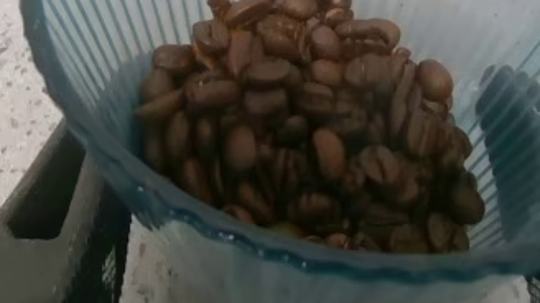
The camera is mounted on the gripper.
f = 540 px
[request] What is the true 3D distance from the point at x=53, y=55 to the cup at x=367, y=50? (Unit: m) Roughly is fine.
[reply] roughly 0.08 m
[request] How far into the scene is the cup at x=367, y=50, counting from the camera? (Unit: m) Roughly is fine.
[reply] 0.12 m from the camera.
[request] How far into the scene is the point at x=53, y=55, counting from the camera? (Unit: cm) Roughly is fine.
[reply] Roughly 7 cm from the viewpoint.
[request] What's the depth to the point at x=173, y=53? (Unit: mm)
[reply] The point at x=173, y=53 sits about 120 mm away.
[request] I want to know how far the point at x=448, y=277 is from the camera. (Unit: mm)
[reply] I'd say 60 mm.
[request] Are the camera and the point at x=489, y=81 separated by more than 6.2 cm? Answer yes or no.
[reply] Yes
